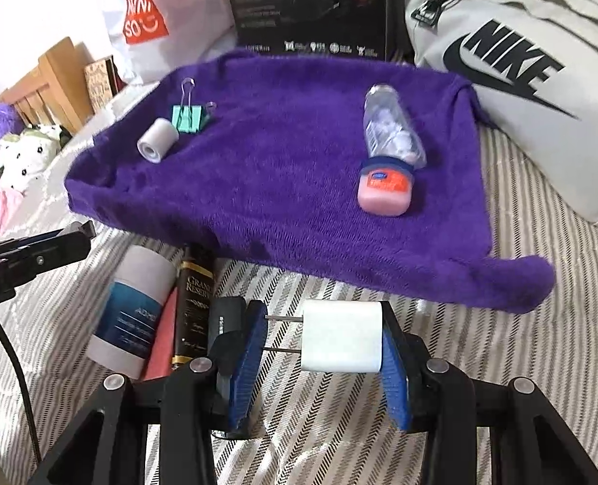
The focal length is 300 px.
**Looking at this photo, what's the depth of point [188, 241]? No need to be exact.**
183 millimeters

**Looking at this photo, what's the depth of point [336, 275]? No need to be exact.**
155 millimeters

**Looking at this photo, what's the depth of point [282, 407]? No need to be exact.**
135 millimeters

